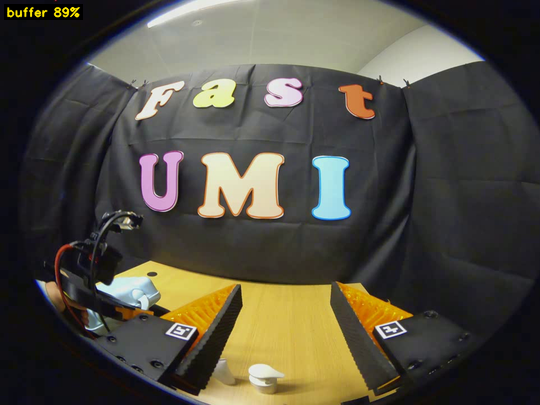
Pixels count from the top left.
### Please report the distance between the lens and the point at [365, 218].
76.0 centimeters

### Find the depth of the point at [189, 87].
79.8 centimeters

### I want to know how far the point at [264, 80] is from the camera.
80.5 centimeters

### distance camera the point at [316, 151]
77.7 centimeters

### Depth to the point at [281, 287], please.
73.4 centimeters

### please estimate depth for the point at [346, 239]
76.7 centimeters

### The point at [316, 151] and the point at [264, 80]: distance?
58.3 centimeters

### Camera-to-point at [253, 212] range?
76.3 centimeters

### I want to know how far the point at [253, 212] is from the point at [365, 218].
51.8 centimeters

